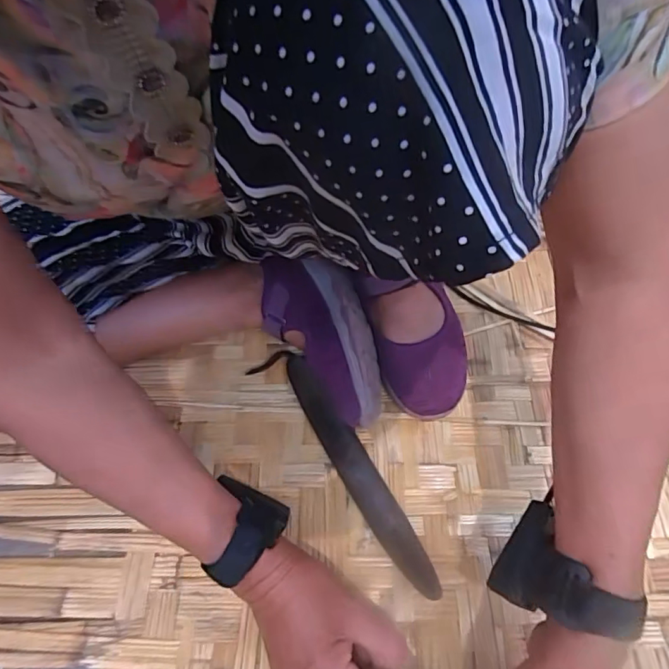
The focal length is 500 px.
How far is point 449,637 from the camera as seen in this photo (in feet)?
1.336

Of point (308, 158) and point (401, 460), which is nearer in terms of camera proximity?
point (308, 158)

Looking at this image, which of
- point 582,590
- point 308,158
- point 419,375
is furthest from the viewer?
point 419,375

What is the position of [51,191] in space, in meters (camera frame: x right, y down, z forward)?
(-0.153, -0.077, 0.271)

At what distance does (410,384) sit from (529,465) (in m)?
0.138

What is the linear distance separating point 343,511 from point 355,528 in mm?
18

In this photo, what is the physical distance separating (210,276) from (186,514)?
28.3 centimetres

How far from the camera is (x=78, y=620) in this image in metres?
0.428

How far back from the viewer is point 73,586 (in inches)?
17.44

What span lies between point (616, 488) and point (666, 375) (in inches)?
2.69

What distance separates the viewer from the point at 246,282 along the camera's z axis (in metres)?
0.545

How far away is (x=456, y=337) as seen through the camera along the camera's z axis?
0.526 metres

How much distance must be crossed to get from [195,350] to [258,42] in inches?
17.79

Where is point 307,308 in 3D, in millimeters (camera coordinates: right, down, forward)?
(-27, -26, 503)

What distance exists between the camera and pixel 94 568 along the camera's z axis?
0.441 metres

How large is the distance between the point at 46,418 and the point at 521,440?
417 mm

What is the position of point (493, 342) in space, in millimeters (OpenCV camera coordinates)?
(177, 9, 560)

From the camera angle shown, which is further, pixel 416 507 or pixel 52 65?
pixel 416 507

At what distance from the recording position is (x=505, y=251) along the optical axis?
0.512 ft

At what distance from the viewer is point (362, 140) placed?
0.153 metres

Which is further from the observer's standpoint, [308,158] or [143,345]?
[143,345]

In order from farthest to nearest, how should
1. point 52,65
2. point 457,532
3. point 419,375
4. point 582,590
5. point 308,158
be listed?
1. point 419,375
2. point 457,532
3. point 582,590
4. point 52,65
5. point 308,158

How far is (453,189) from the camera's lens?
0.150 meters
